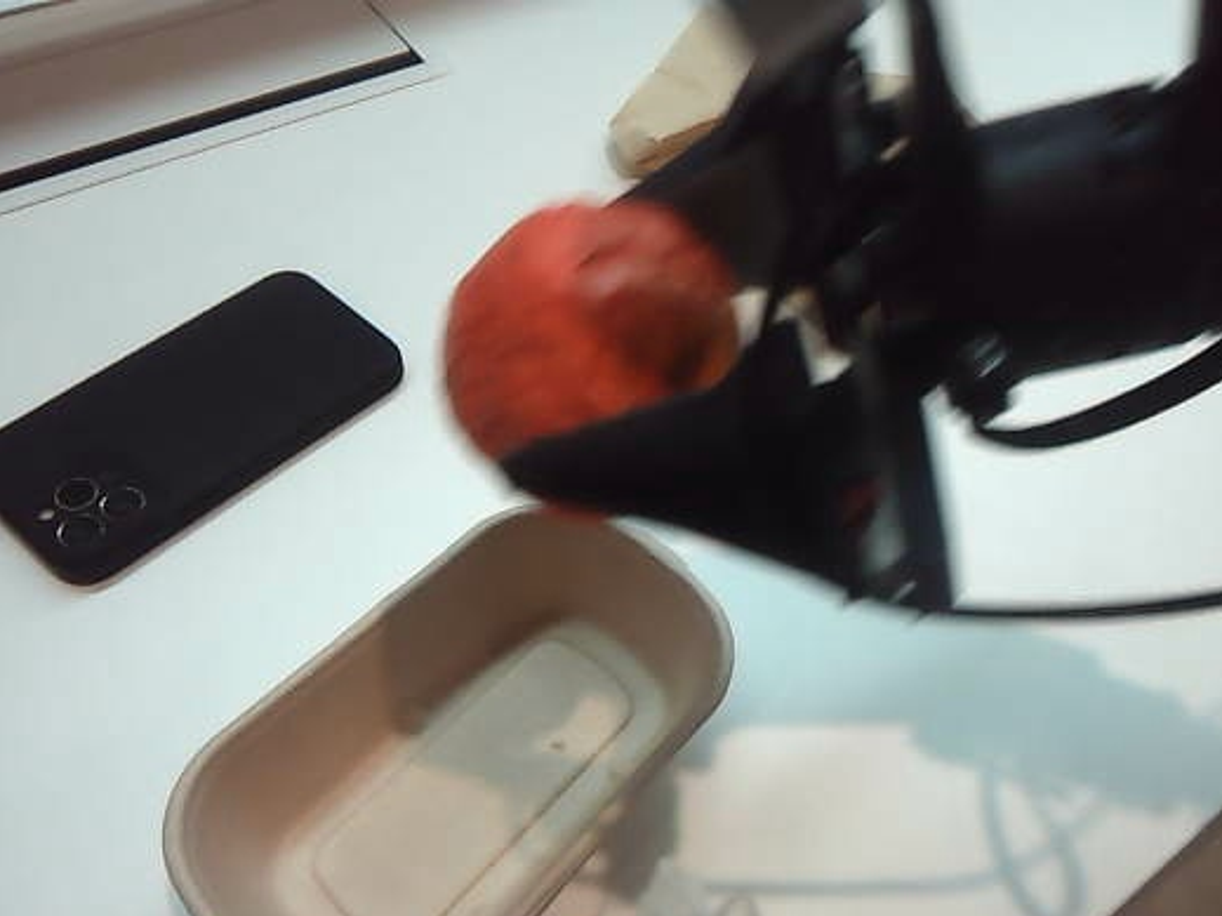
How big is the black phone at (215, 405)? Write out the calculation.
Real size ≈ 16.3 cm
Endpoints: (12, 528), (361, 318)
Size in the image = √((361 − 12)² + (528 − 318)²) = 407 px
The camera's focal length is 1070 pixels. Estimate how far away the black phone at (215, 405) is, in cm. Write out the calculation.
Depth = focal length × real size ÷ size in the image = 1070 × 16.3 ÷ 407 = 42.9 cm
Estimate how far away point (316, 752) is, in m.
0.368
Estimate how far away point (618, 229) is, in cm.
24.6
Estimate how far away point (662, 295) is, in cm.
24.1
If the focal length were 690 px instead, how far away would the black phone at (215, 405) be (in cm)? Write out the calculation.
Depth = focal length × real size ÷ size in the image = 690 × 16.3 ÷ 407 = 27.6 cm
